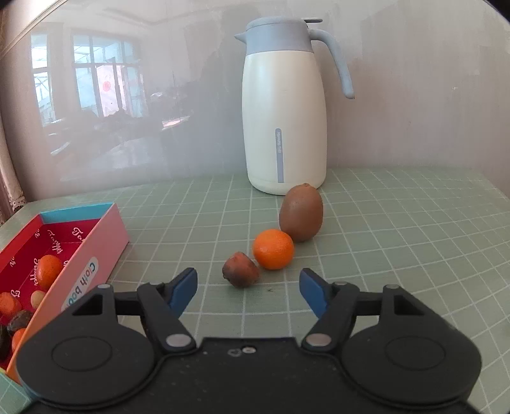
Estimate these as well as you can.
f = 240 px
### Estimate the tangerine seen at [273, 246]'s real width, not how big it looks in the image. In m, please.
It's about 0.038 m across.

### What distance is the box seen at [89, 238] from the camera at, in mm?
196 mm or so.

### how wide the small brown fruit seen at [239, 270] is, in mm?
Something like 29 mm.

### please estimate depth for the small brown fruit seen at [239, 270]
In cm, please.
Around 19.3 cm.

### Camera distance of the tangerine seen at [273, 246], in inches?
Roughly 8.2 in.

